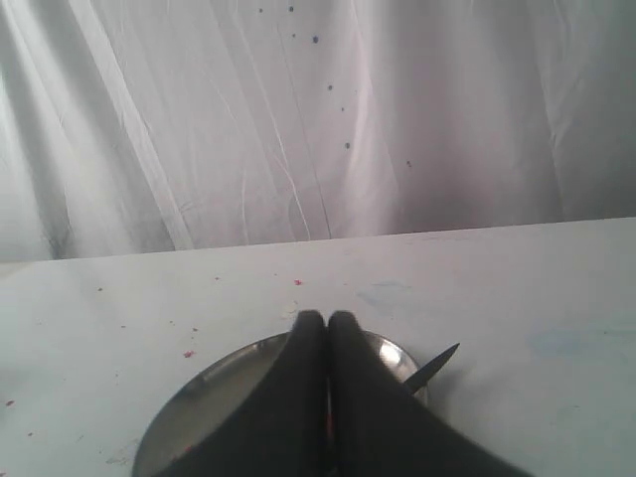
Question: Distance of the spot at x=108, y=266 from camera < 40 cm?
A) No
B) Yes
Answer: A

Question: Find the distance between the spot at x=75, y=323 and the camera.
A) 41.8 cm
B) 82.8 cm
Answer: B

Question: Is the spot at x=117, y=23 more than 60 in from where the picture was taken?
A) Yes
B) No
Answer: B

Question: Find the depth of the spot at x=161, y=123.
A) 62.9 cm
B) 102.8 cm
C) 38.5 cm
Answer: B

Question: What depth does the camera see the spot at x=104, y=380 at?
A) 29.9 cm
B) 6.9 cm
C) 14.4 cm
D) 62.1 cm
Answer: D

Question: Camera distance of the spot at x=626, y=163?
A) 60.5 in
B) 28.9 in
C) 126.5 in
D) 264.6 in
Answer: B

